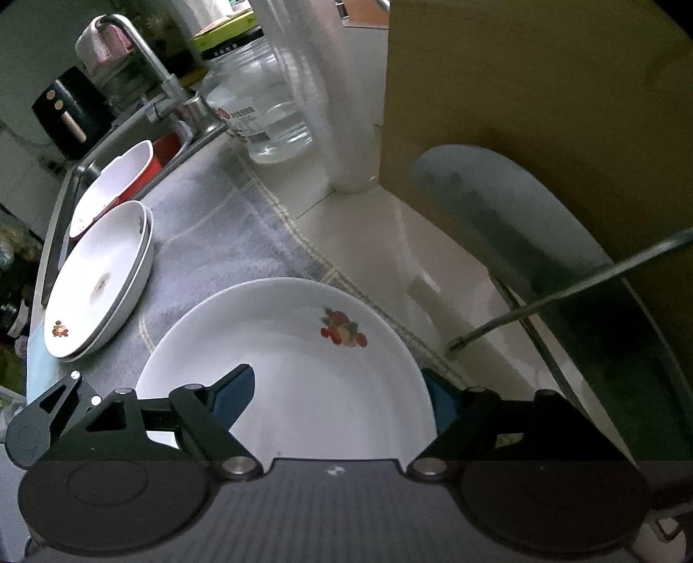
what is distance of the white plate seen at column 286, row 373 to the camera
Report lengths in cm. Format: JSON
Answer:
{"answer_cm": 16.5}
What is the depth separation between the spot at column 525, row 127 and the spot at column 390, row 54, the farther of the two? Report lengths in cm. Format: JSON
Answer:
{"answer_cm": 2.8}
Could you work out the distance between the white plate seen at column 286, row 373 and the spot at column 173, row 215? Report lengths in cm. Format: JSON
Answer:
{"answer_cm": 23.0}
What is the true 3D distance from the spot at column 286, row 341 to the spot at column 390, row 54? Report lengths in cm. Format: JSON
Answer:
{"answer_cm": 14.5}
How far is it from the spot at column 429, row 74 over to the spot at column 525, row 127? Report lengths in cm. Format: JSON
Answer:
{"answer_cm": 4.2}
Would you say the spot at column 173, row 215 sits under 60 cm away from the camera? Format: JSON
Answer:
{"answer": true}
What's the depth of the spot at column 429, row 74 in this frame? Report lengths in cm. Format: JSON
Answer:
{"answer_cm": 9.5}
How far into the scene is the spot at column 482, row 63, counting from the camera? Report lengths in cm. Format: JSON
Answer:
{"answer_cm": 7.4}
